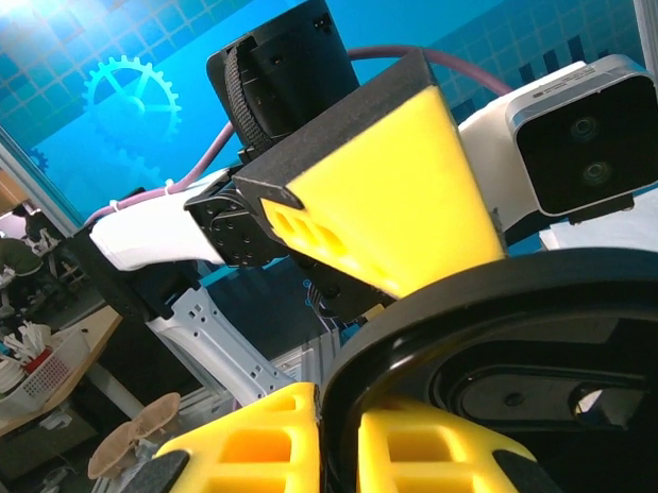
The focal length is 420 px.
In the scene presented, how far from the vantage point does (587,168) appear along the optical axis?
0.148 metres

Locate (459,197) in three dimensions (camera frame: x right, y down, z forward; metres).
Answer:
(0.022, -0.008, 0.070)

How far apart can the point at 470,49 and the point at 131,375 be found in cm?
207.2

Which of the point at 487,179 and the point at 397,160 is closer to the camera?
the point at 397,160

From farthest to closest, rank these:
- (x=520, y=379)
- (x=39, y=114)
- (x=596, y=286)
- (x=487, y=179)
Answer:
(x=39, y=114) > (x=487, y=179) > (x=520, y=379) > (x=596, y=286)

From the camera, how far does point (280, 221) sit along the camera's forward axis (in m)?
0.108

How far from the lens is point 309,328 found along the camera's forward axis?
88.7cm

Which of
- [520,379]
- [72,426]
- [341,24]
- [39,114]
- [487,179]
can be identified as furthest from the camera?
[72,426]

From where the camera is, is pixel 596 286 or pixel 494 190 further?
pixel 494 190

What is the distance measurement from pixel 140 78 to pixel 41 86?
0.166m

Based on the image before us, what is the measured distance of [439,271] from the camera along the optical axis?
0.234 ft

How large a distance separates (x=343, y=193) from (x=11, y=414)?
186.7cm

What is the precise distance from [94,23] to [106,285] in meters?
0.478

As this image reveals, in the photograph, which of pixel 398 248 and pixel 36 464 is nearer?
pixel 398 248

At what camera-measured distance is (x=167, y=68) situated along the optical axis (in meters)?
0.683

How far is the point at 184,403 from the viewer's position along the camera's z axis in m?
0.904

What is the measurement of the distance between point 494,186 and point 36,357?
1.872 meters

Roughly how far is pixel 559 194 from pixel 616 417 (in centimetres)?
9.0

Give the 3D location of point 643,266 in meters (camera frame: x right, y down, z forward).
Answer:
(0.046, 0.003, 0.060)

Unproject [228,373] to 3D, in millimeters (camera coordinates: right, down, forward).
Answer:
(-119, 150, 490)

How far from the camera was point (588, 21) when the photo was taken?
0.671 meters

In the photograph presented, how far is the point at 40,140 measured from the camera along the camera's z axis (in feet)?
2.385

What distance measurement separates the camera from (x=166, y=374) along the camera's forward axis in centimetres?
205.2
